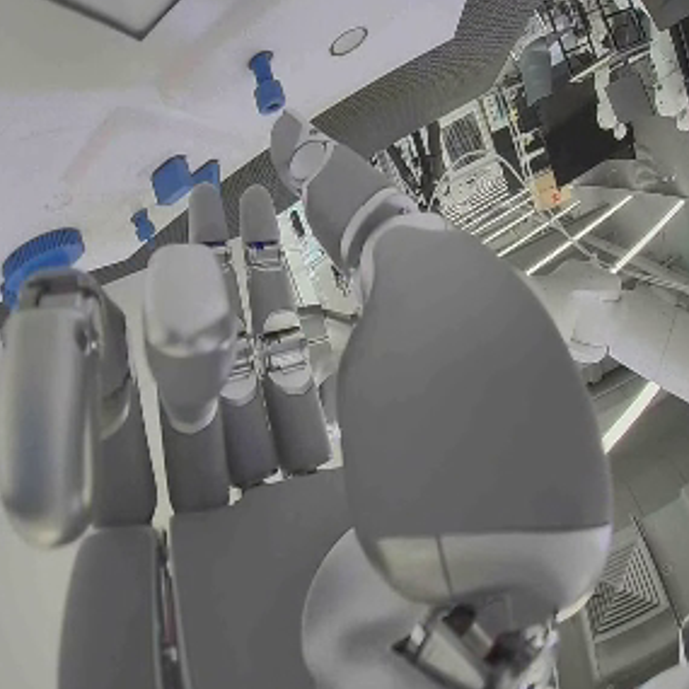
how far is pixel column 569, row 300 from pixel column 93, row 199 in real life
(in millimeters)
512
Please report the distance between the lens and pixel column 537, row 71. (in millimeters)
1352
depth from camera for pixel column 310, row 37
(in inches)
4.7
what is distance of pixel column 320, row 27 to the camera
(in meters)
0.116
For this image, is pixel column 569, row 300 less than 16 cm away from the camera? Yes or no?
No
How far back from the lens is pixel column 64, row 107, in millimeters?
76
